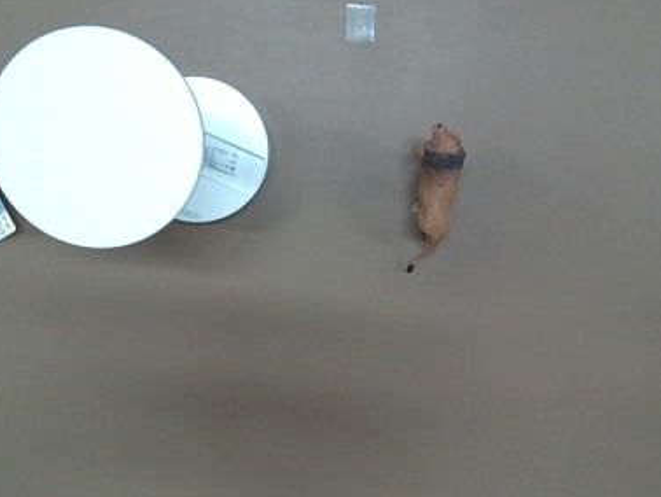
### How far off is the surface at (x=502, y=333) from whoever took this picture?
0.62m

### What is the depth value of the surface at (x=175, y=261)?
0.59m

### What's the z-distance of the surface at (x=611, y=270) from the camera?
0.61m

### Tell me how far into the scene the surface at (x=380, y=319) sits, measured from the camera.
0.61m

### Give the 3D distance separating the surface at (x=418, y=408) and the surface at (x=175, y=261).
0.26m

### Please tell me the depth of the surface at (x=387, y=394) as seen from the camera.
0.62m

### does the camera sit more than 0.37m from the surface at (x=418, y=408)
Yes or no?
Yes

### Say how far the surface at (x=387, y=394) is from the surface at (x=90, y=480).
0.29m

